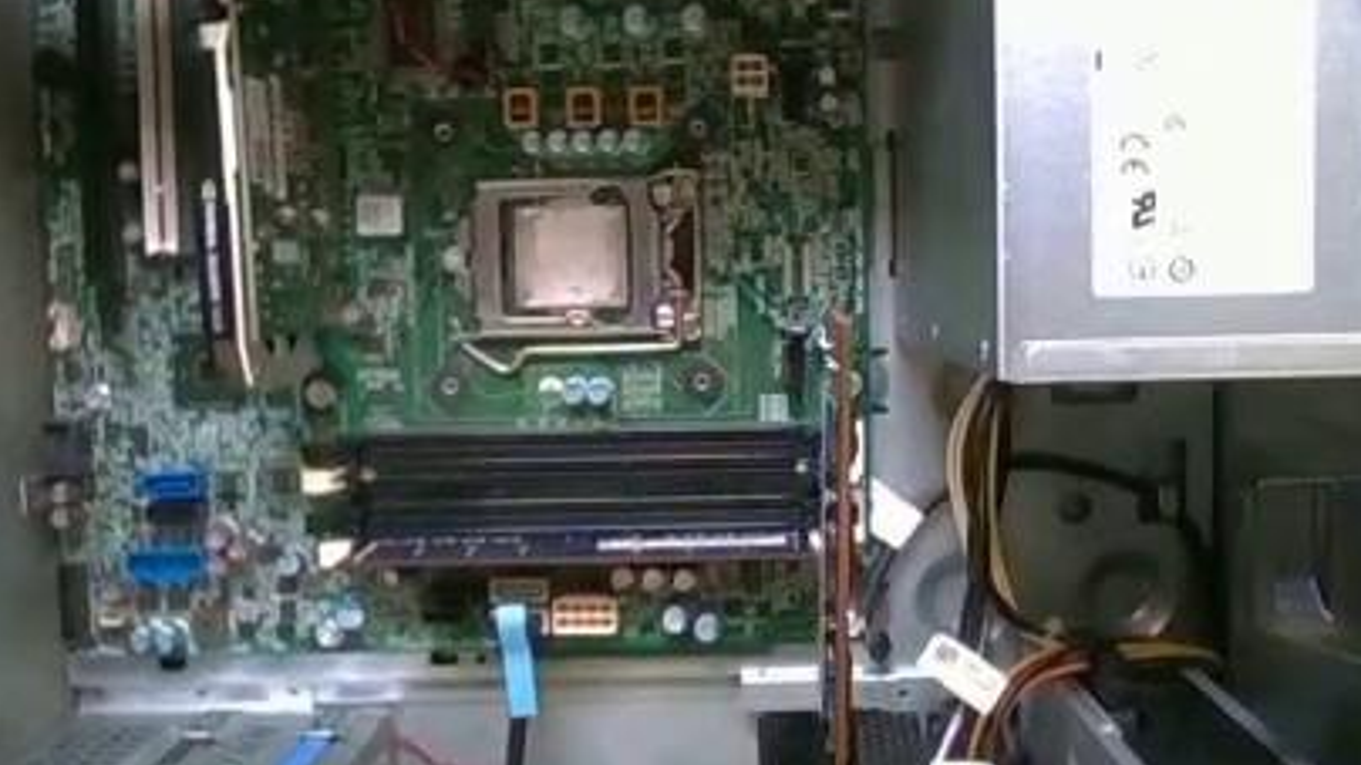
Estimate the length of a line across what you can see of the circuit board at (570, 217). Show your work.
Real size ≈ 24.4 cm
Endpoints: (45, 217), (867, 217)
Apparent size = 867 − 45 = 822 px
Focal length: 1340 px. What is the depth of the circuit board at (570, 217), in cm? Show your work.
Depth = focal length × real size ÷ apparent size = 1340 × 24.4 ÷ 822 = 39.8 cm
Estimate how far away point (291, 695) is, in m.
0.411
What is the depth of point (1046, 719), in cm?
37.4
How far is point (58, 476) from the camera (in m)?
0.390
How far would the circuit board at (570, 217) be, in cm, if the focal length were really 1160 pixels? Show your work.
Depth = focal length × real size ÷ apparent size = 1160 × 24.4 ÷ 822 = 34.4 cm
